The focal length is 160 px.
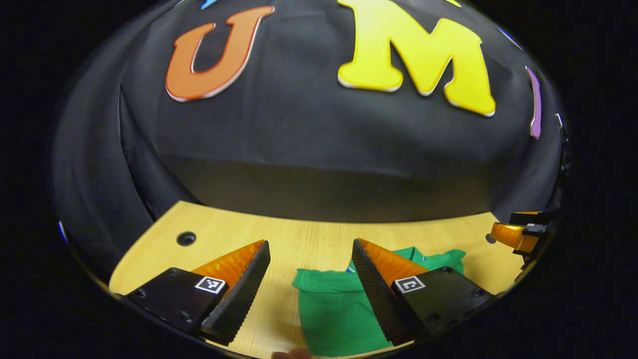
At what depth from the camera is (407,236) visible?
0.360m

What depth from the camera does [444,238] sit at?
35.0cm
